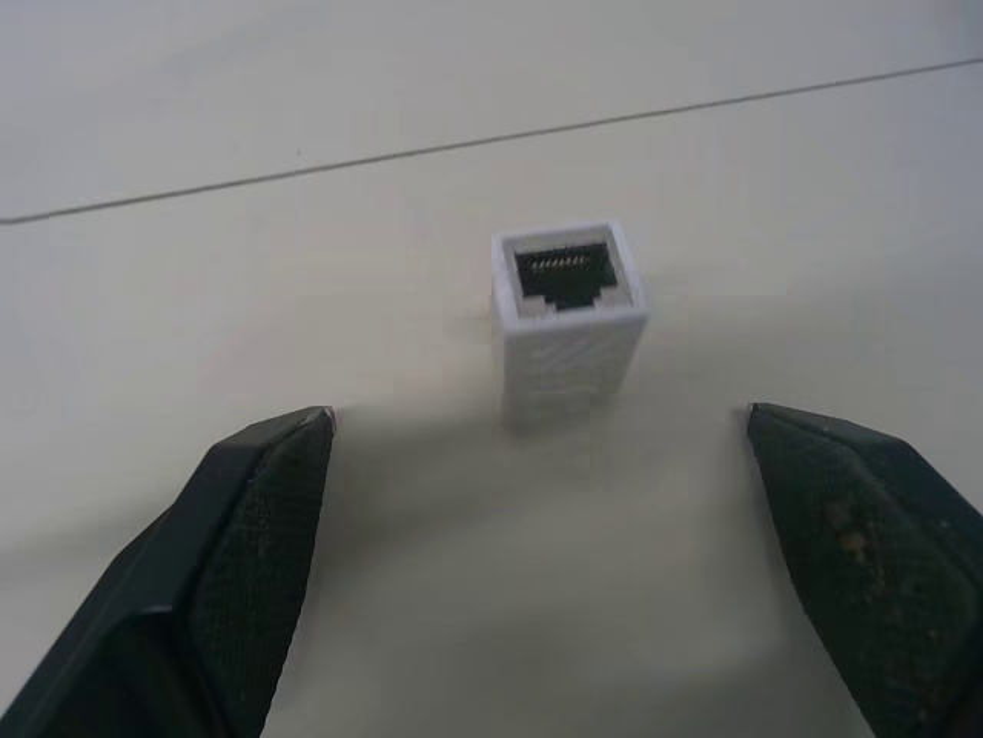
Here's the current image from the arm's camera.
<question>Is the white coupler at 567,319 more than 2 in wide, edge to edge? (Y/N)</question>
<answer>N.</answer>
